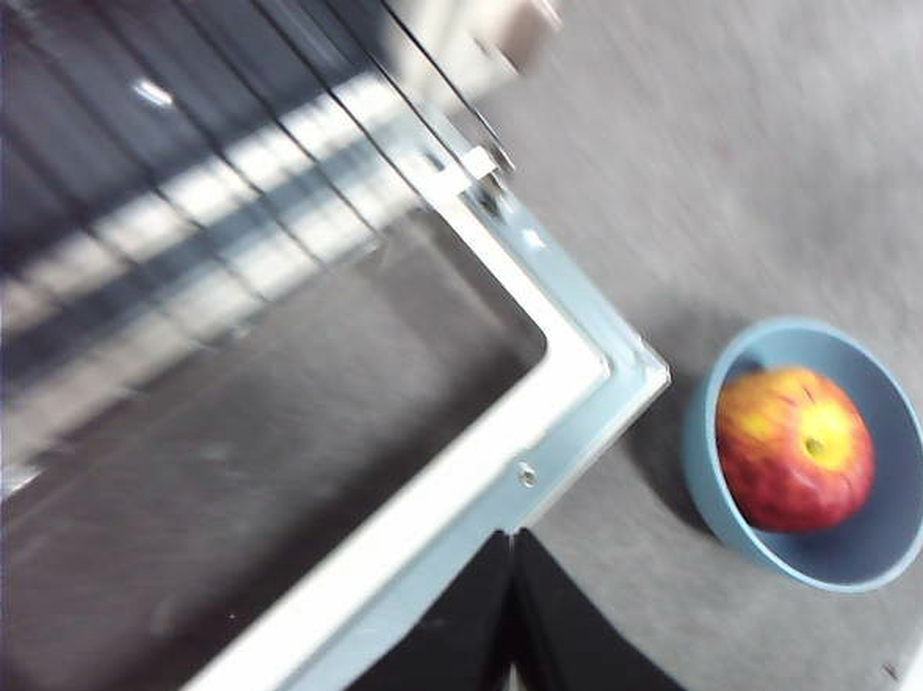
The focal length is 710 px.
Forward gap along the tool axis between gripper tips and the apple at (795,447)?
About 16.9 centimeters.

What move in the plane at right angles to the fingers makes the tool tip face the bowl at (857,555) head-on?
Right: 15.7 centimeters; down: 12.1 centimeters.

For the next grasp on the apple at (795,447), shift left or shift right?
Right.

Would moving the gripper 9 centimeters in its pointing direction leave it still before the bowl at (857,555)?
Yes.

